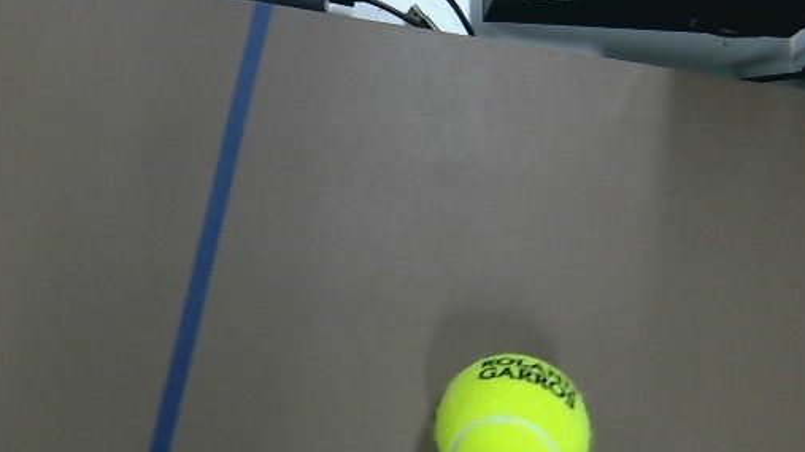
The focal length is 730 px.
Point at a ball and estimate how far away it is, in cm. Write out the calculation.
Pixel: (512, 414)
Opposite edges: (435, 432), (589, 432)
Apparent span = 589 - 435 = 154 px
Real span ~ 6.7 cm
Depth = focal length * real span / apparent span = 730 * 6.7 / 154 = 31.8 cm
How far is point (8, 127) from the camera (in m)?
0.390
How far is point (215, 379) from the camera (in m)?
0.370
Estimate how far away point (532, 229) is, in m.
0.390
